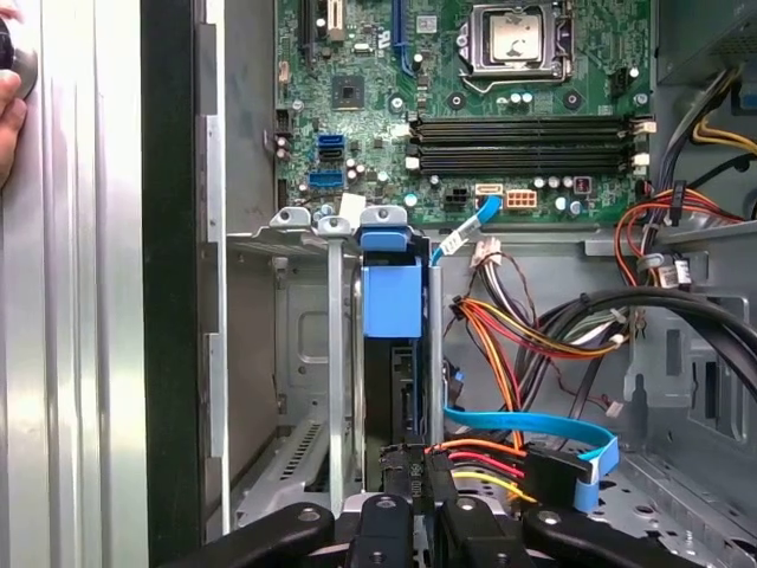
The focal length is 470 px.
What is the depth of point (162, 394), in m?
0.161
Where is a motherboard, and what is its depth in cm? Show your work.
Location: (429, 107)
Edges: (277, 113), (649, 113)
Size in the image = 649 - 277 = 372 px
Real size: about 24.6 cm
Distance = focal length * real size / size in the image = 470 * 24.6 / 372 = 31.1 cm
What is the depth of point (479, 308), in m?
0.265
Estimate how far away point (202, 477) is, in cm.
16.4
